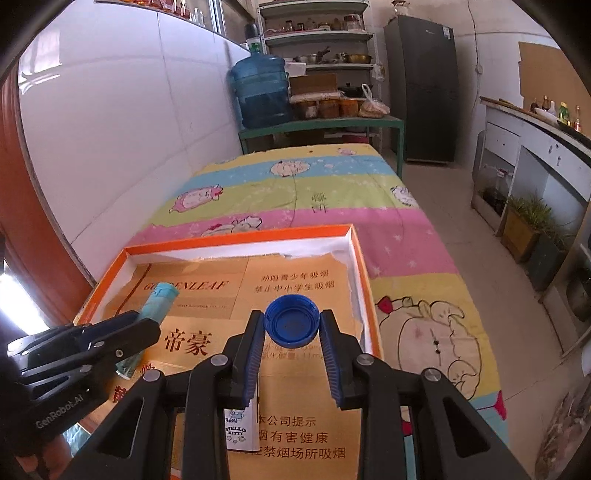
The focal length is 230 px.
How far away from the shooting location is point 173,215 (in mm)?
380

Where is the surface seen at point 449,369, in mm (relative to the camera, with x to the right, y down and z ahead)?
(119, 85, 127)

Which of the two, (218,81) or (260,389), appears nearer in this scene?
(260,389)

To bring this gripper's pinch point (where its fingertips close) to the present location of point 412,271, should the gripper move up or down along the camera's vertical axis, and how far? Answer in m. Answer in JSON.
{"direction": "up", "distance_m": 0.023}

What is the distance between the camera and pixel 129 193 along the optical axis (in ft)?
1.167

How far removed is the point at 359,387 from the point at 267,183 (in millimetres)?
397

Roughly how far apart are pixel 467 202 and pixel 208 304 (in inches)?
68.15

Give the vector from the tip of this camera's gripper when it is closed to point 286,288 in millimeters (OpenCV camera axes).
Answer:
(-8, -8, 80)

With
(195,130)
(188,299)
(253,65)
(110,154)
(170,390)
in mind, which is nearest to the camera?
(170,390)

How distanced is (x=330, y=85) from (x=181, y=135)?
844mm

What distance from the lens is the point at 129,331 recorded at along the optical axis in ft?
0.366

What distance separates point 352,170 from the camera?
0.418m

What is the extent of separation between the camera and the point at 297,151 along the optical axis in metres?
0.563

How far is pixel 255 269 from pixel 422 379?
0.194 meters

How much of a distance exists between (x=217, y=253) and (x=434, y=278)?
0.235 m

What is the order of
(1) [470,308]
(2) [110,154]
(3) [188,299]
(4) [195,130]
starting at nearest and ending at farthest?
(1) [470,308]
(3) [188,299]
(2) [110,154]
(4) [195,130]

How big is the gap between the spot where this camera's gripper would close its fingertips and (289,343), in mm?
19

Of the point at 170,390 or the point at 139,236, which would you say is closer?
the point at 170,390

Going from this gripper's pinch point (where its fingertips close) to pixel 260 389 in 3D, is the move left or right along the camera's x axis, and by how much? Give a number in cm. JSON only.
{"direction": "left", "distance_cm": 2.4}

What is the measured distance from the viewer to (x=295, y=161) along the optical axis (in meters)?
0.495

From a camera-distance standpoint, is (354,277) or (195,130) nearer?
(354,277)

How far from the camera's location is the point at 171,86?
43.2 cm

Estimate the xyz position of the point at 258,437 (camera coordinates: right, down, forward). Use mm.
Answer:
(-22, 116, 112)

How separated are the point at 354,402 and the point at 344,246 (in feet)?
0.580

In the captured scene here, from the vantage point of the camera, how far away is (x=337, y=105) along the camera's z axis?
930 millimetres

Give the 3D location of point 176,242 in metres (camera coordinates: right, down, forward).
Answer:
(-0.139, -0.018, 0.246)

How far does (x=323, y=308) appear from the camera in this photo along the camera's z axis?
0.605 feet
